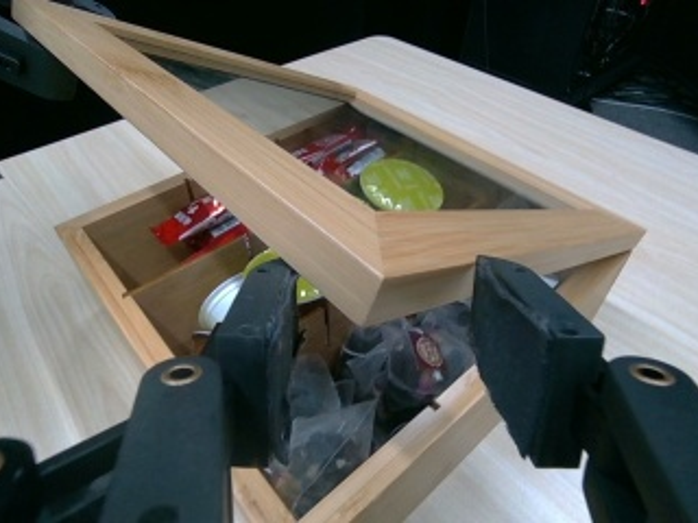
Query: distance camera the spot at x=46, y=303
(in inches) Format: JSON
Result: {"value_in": 12.7}
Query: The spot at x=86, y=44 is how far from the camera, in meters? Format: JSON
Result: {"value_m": 0.173}
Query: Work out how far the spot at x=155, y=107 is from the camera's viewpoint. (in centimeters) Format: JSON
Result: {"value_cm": 13.6}
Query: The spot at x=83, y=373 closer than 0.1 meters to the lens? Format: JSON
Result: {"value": false}
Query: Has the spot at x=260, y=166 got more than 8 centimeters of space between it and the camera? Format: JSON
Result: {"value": true}
